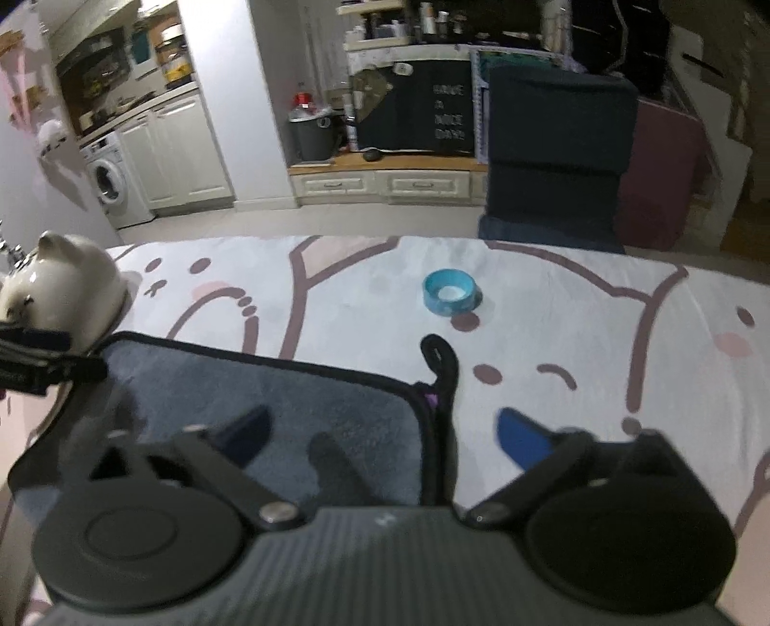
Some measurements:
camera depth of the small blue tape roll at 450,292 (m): 0.251
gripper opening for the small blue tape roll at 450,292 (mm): 39
